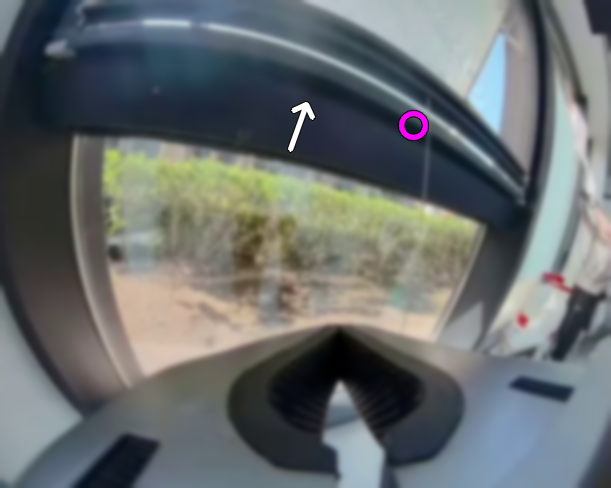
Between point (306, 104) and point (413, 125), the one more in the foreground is point (306, 104).
